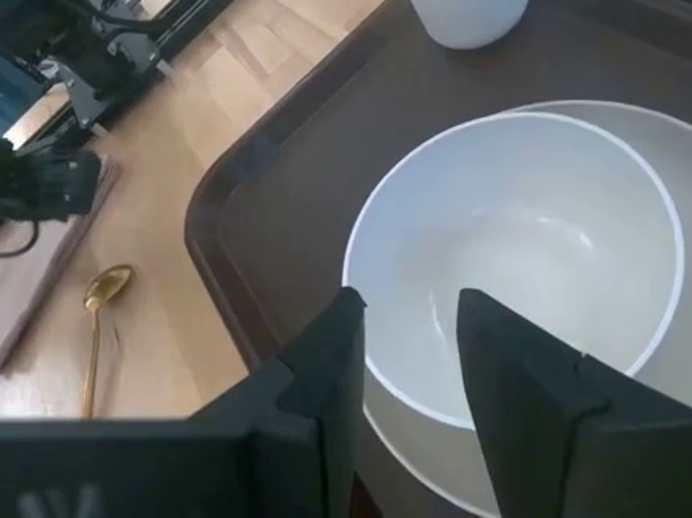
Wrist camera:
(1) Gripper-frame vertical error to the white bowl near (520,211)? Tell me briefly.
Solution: It's 1.3 in down in the gripper's frame.
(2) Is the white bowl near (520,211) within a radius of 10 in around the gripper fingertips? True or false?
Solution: true
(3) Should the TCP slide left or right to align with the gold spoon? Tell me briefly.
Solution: I'm going with left.
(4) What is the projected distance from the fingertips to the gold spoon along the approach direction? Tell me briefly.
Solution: About 12.6 in, forward only.
